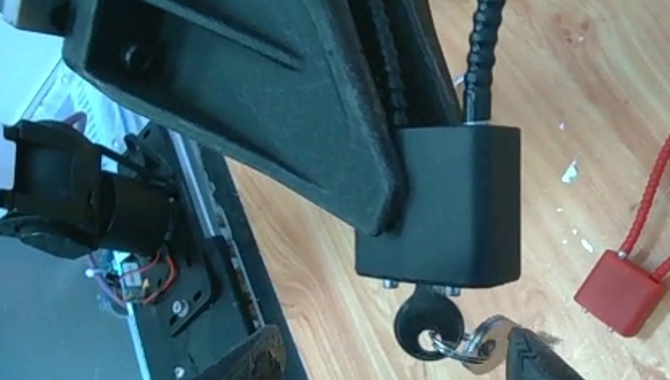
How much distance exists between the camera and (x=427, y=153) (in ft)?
0.431

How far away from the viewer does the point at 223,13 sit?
0.515 ft

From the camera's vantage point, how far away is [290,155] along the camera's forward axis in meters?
0.147

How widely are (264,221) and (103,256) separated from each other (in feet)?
0.689

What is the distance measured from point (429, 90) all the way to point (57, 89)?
76.0cm

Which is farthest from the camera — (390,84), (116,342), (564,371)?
(116,342)

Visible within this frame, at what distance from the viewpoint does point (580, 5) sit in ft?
1.280

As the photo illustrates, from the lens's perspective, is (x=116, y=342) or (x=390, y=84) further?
(x=116, y=342)

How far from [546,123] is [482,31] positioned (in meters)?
0.275

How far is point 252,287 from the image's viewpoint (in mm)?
538

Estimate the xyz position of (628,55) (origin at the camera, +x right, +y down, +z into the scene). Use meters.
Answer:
(0.158, -0.072, 0.362)

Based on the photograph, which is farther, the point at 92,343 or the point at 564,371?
the point at 92,343

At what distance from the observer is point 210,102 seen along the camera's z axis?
0.531 ft

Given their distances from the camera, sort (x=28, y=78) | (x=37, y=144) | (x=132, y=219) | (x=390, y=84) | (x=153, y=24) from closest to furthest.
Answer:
(x=390, y=84)
(x=153, y=24)
(x=37, y=144)
(x=132, y=219)
(x=28, y=78)

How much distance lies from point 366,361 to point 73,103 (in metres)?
0.507

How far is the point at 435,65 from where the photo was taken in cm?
15.4

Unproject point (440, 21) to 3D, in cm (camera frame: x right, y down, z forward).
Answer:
(7.1, -11.0, 46.1)

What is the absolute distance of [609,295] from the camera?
1.044 feet

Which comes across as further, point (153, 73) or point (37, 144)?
point (37, 144)

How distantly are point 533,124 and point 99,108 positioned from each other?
50.6 centimetres

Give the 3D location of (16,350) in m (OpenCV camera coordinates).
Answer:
(-0.335, 0.173, 0.771)

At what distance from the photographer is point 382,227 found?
13.4 cm

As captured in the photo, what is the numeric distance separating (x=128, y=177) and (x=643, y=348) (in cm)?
41.8
